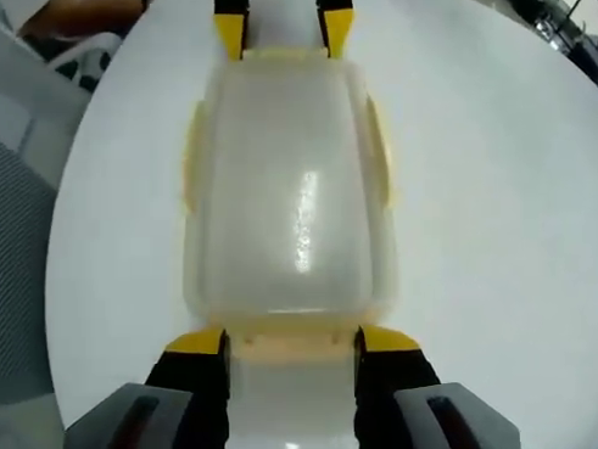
The counter at (506, 211) lies at roughly 145 mm from the camera.
The distance between the lens and the container at (292, 198) is 139 mm.
The container at (292, 198) lies at a distance from the counter at (506, 211) of about 158 mm.
